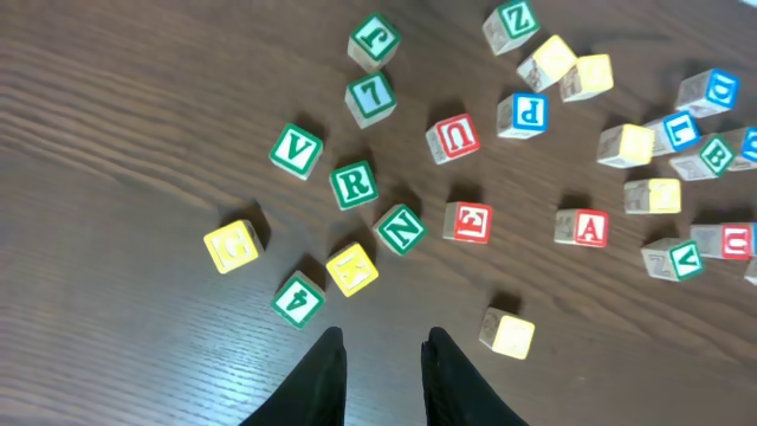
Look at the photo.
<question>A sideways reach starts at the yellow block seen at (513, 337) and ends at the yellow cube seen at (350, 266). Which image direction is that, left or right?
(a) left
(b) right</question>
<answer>a</answer>
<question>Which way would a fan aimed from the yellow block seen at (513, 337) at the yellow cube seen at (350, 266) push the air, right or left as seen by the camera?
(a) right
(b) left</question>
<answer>b</answer>
